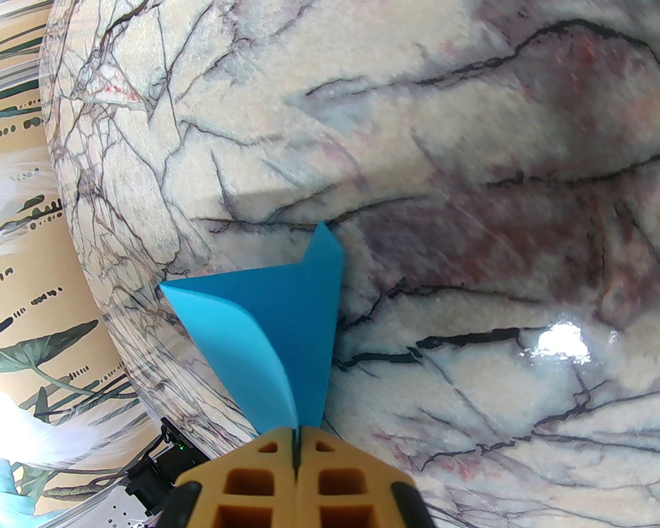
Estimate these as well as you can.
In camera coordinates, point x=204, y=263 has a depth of 185 mm.
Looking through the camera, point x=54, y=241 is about 578 mm away.
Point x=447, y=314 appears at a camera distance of 95 mm.
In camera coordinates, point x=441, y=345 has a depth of 100 mm.
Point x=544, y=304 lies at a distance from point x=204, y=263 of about 161 mm.
